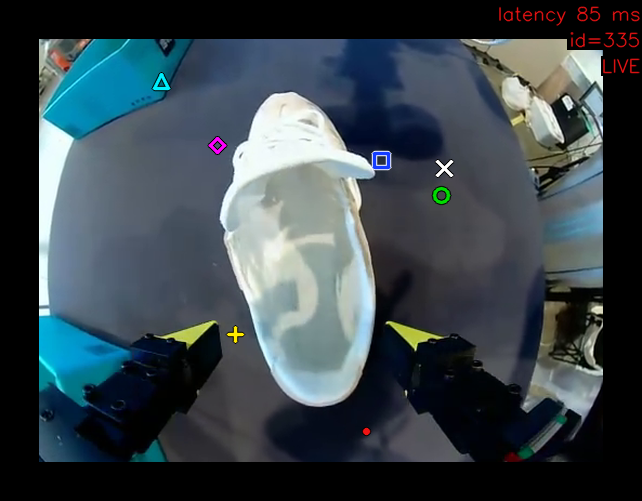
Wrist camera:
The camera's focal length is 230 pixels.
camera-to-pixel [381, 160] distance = 25.1 cm
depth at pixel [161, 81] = 23.7 cm
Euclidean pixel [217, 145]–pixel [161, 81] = 20.5 cm
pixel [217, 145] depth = 24.8 cm
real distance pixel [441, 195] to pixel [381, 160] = 8.6 cm
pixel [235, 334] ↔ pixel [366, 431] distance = 20.3 cm
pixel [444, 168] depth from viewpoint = 25.4 cm
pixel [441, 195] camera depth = 24.9 cm
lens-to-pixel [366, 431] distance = 21.7 cm
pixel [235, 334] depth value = 22.6 cm
